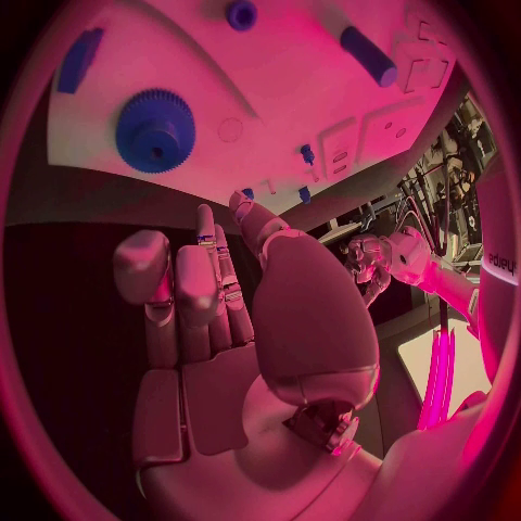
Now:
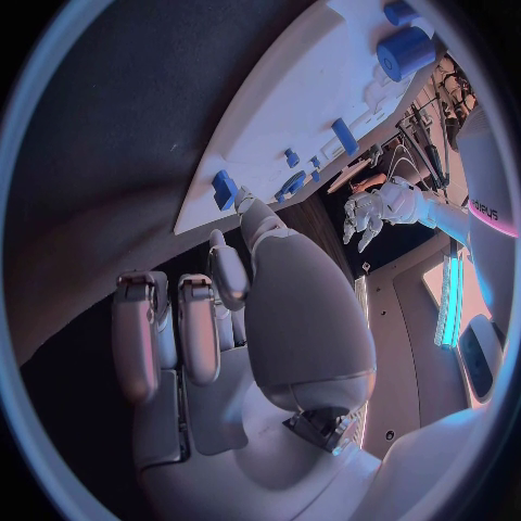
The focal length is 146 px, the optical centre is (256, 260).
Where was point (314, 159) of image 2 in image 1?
[306, 147]
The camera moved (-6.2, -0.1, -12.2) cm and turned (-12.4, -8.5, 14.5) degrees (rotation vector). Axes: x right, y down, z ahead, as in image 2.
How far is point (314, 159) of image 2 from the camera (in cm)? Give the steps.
Match in image 1: (306, 147)
Lens distortion: too large to triangulate
Depth ≈ 23.8 cm
